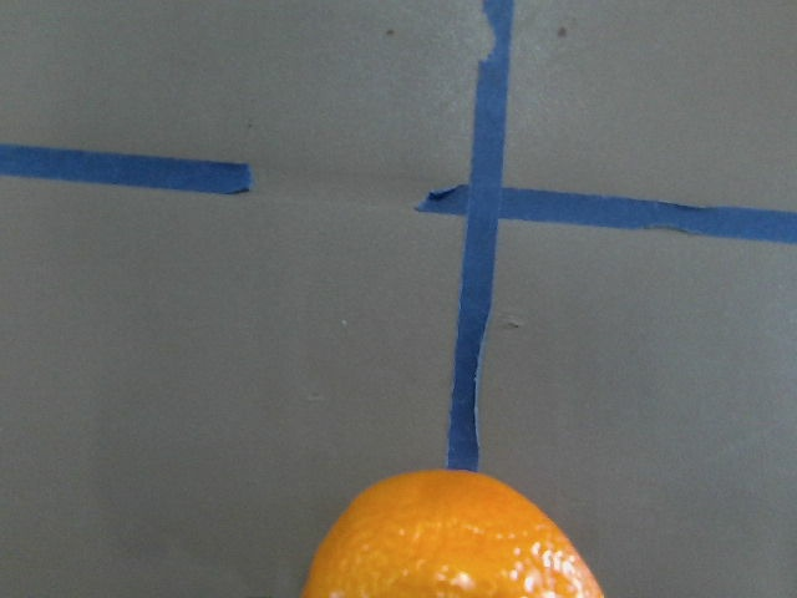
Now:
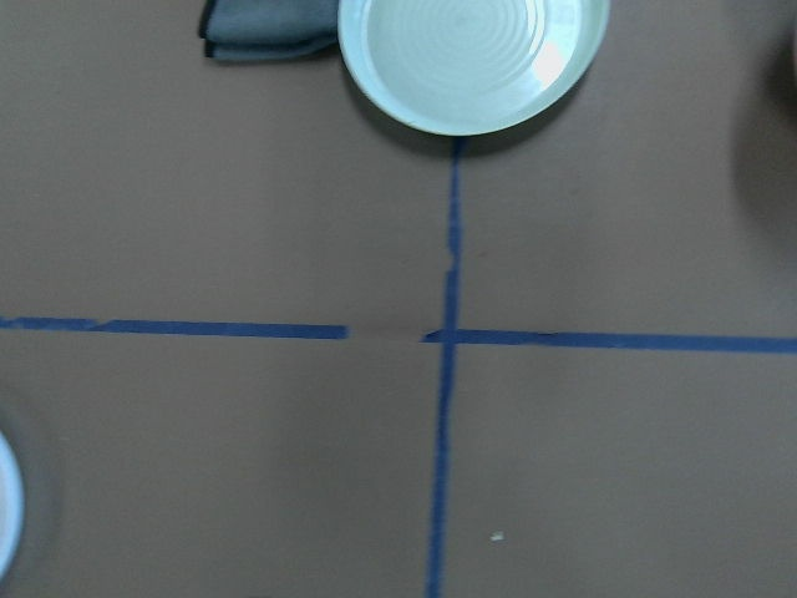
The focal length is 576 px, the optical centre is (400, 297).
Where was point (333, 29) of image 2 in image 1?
out of view
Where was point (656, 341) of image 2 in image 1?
out of view
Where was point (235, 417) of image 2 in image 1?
[111, 376]
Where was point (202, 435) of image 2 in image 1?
[25, 417]
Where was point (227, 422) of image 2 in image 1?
[88, 388]
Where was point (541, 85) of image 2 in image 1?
out of view
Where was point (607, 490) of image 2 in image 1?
out of view
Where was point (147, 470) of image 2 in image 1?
out of view
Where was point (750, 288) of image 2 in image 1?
out of view
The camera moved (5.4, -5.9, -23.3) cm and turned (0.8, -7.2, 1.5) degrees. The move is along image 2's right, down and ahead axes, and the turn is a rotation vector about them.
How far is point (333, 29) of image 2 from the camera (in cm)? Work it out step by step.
Same point in image 1: out of view, so can't triangulate
Depth by eye ≈ 42.9 cm
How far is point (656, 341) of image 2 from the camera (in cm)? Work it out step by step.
Same point in image 1: out of view, so can't triangulate
Depth by eye ≈ 38.9 cm
